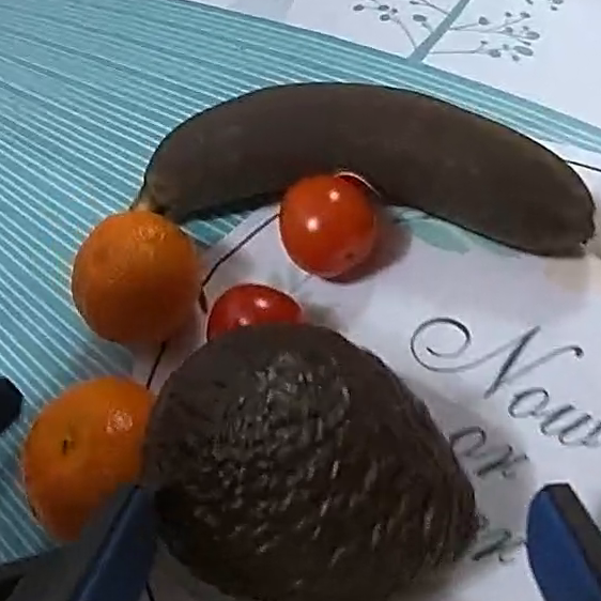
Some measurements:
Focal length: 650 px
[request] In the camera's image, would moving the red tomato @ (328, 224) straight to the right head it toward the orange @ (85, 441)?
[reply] no
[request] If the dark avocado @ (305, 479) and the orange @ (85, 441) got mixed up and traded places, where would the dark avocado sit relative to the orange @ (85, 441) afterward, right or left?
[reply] left
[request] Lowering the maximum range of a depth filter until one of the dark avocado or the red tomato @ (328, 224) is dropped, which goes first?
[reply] the red tomato
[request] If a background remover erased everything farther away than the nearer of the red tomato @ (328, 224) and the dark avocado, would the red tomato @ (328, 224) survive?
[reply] no
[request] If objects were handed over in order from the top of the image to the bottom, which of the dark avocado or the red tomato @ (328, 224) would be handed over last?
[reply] the dark avocado
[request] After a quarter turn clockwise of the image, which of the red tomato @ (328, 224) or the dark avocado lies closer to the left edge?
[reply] the dark avocado
